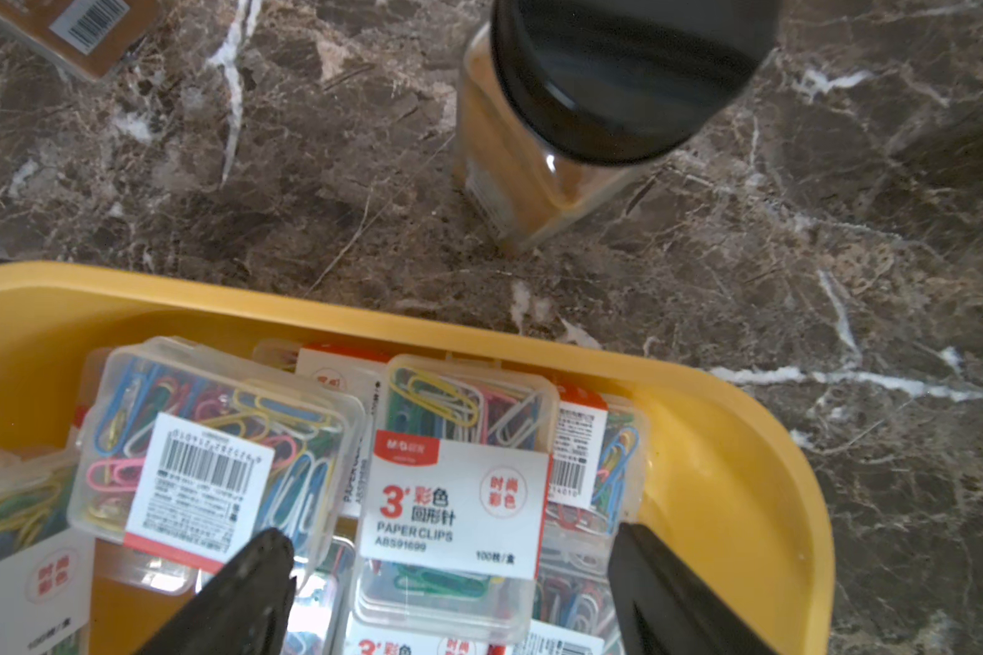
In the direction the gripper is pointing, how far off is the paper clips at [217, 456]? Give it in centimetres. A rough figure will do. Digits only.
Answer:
2
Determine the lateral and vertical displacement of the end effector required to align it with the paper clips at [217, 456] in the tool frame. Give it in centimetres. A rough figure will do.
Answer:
7 left, then 0 up
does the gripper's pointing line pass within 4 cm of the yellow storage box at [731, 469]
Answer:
No.
